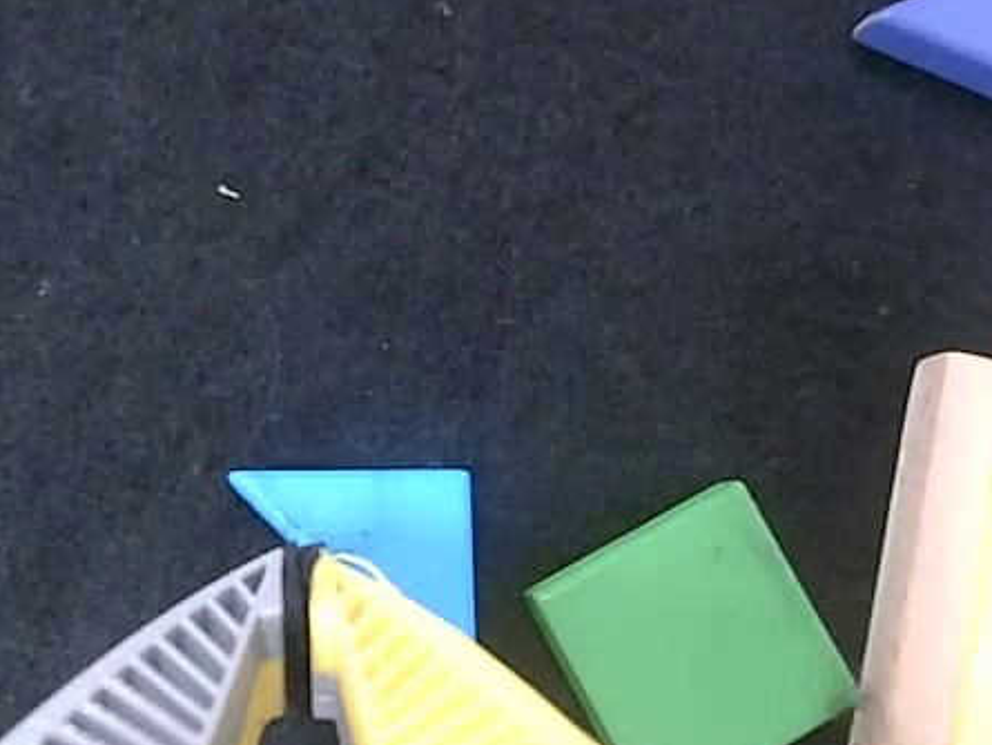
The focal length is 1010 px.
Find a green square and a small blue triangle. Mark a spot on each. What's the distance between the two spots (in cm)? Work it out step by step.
Green square: pixel (687, 634), depth: about 14.1 cm
Small blue triangle: pixel (404, 518), depth: about 14.1 cm
Gap in the image plane: about 4.2 cm
Depth gap = 14.1 - 14.1 = 0.0 cm
Total distance = sqrt(gap in the image plane^2 + depth gap^2) = sqrt(4.2^2 + 0.0^2) = 4.2 cm
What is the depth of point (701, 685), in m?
0.140
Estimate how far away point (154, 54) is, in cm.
15.5
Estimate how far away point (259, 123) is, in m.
0.155
